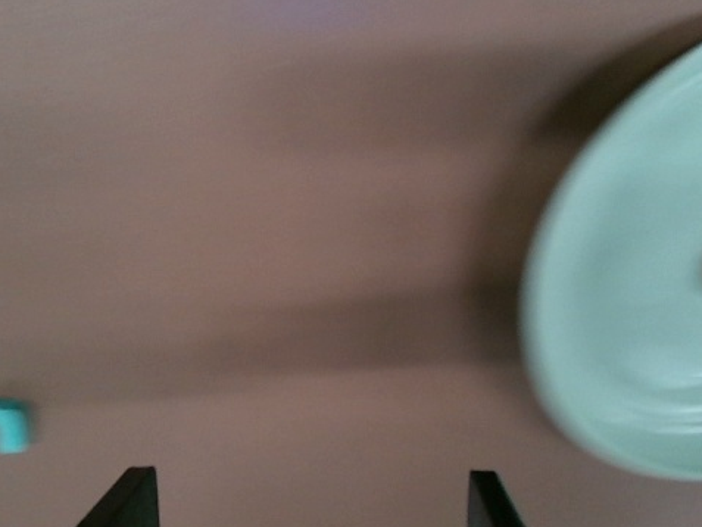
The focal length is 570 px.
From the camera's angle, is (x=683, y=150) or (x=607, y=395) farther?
(x=607, y=395)

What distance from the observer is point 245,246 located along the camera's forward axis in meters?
0.226

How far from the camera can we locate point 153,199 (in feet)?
0.713

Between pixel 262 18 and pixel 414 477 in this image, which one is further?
pixel 414 477

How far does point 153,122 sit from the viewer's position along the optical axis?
0.206 m

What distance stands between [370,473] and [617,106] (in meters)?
0.196

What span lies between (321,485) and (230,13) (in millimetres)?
214

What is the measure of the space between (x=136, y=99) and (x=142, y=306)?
0.084 metres

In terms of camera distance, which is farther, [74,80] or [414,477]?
[414,477]

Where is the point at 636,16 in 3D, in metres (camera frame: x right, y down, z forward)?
(0.098, -0.084, 0.195)

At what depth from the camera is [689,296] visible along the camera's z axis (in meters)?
0.235

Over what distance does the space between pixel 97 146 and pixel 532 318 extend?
0.569ft

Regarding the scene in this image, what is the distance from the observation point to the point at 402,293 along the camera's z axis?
0.237m

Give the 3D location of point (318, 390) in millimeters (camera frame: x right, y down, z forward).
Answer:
(-15, 58, 256)

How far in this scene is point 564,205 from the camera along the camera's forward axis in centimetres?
20.0

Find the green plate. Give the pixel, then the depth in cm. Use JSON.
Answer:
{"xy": [617, 367], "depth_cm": 24.4}

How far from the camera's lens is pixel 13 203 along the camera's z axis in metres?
0.216

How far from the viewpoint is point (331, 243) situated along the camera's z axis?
22.7cm
